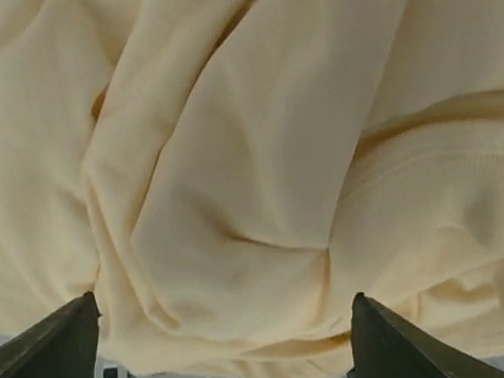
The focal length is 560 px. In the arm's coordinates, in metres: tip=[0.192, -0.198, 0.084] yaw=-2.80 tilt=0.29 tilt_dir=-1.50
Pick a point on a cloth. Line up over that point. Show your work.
Cloth: at (229, 112)
Going straight down, the gripper lands at: (218, 278)
Offset right in the picture: about 0.004 m
Offset up in the picture: about 0.048 m
Picture right, in the arm's axes = (cos(yaw), sin(yaw)) = (cos(-2.80), sin(-2.80)) = (-0.942, -0.335)
Picture up, in the arm's axes = (-sin(yaw), cos(yaw)) = (0.335, -0.942)
Move = offset right * picture right + offset up * picture up = 0.004 * (-0.942, -0.335) + 0.048 * (0.335, -0.942) = (0.012, -0.047) m
Goal = tip + move = (0.192, -0.198) + (0.012, -0.047) = (0.204, -0.245) m
Length of the move = sqrt(0.012^2 + (-0.047)^2) = 0.049 m
Lined up before the move (within 0.02 m)? 0.049 >= 0.02, so no
